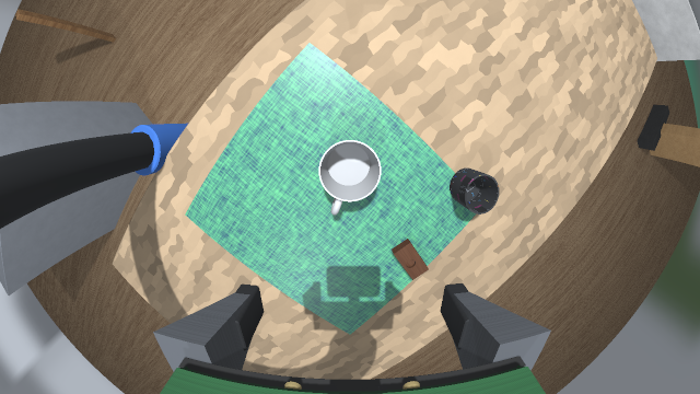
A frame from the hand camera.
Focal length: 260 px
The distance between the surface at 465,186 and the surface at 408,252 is 140 mm.
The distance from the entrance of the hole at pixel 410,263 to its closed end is 5 mm.
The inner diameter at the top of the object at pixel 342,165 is 75 mm.
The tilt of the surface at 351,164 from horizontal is 0°.
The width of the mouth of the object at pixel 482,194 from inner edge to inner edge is 56 mm.
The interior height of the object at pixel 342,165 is 59 mm.
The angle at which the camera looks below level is 75°.
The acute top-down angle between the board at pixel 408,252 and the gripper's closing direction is 55°.
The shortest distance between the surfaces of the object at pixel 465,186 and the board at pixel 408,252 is 100 mm.
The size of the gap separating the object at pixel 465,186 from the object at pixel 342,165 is 127 mm.
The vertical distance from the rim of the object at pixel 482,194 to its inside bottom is 56 mm.
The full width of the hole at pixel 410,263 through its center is 17 mm.
